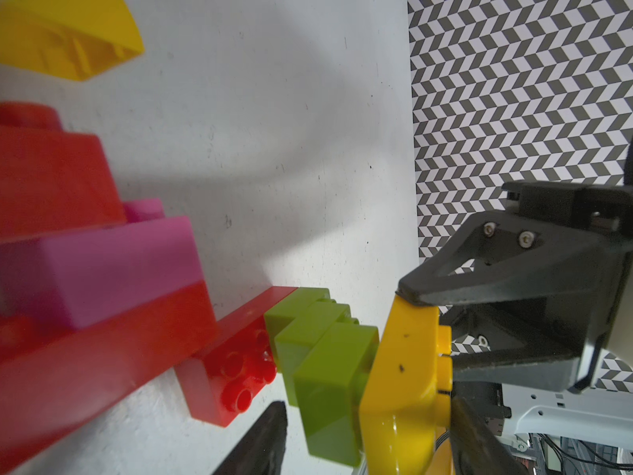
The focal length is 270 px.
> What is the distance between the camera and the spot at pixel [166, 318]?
Around 7.8 centimeters.
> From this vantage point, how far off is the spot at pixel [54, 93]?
Around 8.7 centimeters.
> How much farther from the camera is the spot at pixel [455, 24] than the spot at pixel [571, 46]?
Around 9.2 centimeters.
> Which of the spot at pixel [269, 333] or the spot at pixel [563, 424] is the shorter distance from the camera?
The spot at pixel [269, 333].
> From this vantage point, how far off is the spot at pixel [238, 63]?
Around 14.8 centimeters.
